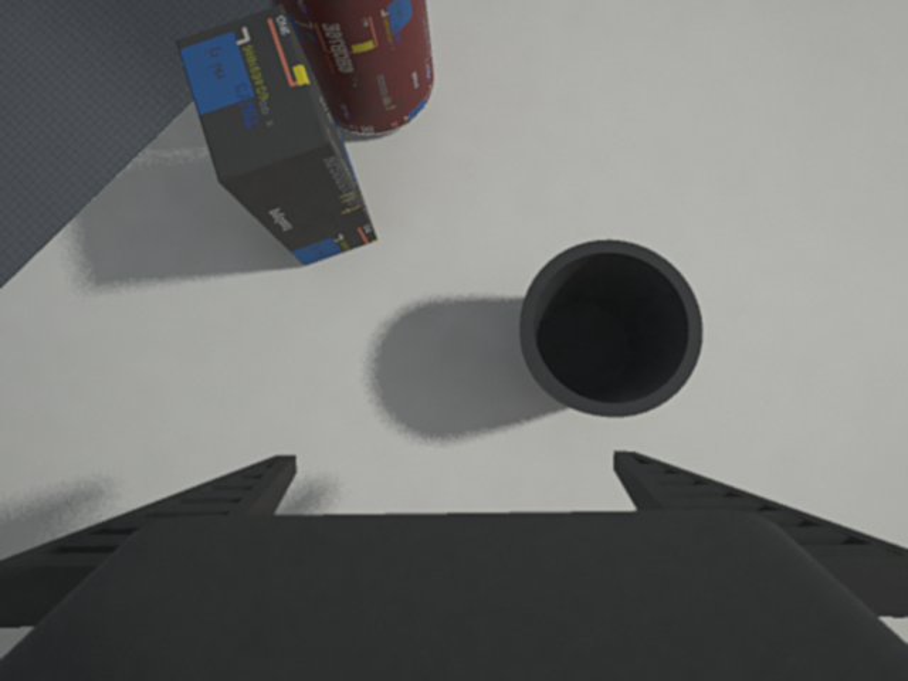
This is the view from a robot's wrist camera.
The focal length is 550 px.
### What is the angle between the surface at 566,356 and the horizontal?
0°.

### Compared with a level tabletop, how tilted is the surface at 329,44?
90°.

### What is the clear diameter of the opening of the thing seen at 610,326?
4.8 centimeters.

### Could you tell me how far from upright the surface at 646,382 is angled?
7°.

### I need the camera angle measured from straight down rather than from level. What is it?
10°.

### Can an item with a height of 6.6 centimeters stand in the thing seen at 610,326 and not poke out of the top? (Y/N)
N.

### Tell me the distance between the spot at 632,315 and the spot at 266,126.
13.9 centimeters.

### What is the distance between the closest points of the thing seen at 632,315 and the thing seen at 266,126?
6.7 centimeters.

